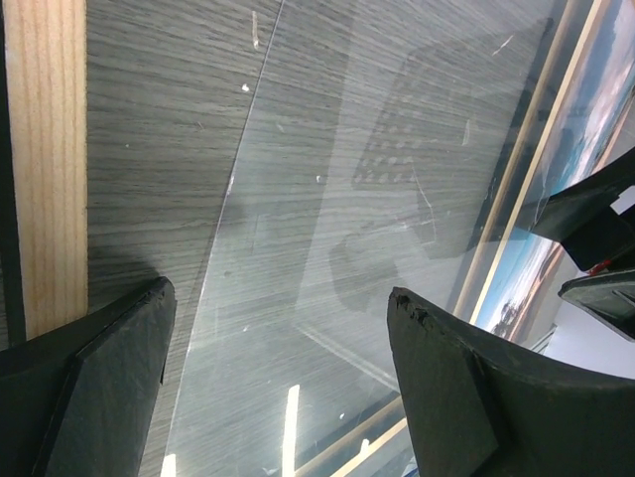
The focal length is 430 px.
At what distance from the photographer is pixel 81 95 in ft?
0.31

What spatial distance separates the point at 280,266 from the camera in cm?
19.1

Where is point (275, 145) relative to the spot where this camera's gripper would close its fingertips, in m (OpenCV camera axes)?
(-0.002, -0.054, 0.012)

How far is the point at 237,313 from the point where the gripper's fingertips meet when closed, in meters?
0.04

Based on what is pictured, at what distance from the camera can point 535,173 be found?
40.4cm

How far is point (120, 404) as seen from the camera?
0.10 m

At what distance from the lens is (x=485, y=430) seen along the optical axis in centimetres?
8.1

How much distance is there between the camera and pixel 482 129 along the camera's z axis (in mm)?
288

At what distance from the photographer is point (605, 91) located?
1.506 feet

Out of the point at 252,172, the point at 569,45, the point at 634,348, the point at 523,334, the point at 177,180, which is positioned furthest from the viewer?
the point at 634,348

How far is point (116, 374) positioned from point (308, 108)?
4.53 inches

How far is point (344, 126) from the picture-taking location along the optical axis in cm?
18.6

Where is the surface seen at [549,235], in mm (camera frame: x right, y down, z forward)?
(205, -3, 394)

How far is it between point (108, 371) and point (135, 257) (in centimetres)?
4.8

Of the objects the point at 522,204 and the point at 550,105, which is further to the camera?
the point at 522,204

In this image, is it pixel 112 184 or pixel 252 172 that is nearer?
pixel 112 184

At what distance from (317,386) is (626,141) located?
25.61 inches

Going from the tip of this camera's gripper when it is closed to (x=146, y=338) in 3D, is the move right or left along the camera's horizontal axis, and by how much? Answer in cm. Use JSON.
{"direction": "left", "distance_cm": 3.6}

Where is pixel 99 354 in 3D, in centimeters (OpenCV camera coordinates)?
(-4.7, 2.5, 8.9)

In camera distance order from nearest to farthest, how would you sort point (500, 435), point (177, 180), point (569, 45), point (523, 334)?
point (500, 435) < point (177, 180) < point (569, 45) < point (523, 334)

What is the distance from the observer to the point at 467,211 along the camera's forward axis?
0.32 m

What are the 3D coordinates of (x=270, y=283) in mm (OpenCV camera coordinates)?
(-21, 20, 191)

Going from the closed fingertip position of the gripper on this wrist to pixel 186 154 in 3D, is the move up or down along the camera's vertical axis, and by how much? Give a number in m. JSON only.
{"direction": "up", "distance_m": 0.045}

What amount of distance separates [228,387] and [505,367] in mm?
147

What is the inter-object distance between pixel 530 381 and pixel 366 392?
266mm

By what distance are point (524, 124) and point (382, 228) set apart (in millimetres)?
174

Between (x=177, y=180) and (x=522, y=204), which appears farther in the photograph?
(x=522, y=204)
